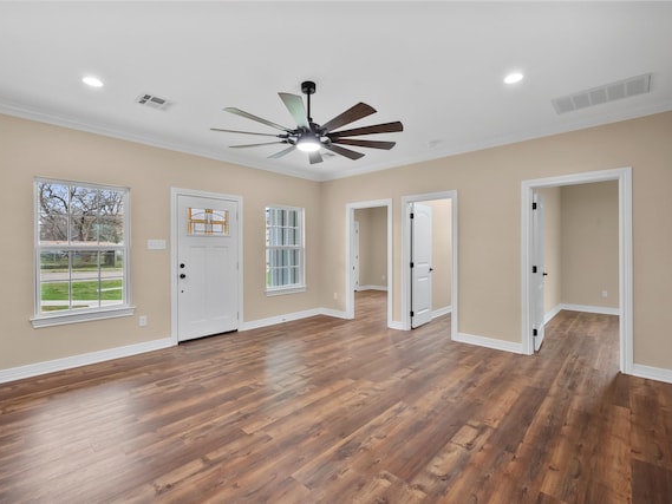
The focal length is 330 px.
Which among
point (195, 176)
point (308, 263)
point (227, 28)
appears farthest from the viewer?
point (308, 263)

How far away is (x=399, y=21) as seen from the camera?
217 centimetres

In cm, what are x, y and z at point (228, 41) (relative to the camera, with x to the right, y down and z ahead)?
(-77, -150, 238)

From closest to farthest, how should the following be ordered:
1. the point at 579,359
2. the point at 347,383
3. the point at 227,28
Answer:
the point at 227,28 → the point at 347,383 → the point at 579,359

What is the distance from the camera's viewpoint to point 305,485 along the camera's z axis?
1872mm

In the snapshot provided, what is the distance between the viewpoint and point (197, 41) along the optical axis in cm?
238

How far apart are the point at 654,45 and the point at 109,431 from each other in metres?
4.85

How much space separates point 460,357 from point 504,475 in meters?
2.19

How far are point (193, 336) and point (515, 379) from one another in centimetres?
409

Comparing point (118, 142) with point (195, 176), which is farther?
point (195, 176)

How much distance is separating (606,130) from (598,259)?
4133 millimetres

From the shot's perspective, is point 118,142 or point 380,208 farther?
point 380,208

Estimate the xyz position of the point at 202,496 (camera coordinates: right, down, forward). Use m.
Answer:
(-0.72, 1.31, 1.78)

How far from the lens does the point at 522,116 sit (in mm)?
3678

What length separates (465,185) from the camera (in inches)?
184

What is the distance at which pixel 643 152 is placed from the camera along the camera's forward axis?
3451 mm

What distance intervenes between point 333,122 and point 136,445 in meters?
2.74

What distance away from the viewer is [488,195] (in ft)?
14.7

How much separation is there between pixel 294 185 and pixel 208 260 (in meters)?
2.12

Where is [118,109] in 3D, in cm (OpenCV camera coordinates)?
(-229, -150, 349)

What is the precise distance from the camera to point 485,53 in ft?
8.29

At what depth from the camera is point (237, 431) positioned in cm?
243

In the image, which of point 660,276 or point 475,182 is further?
point 475,182
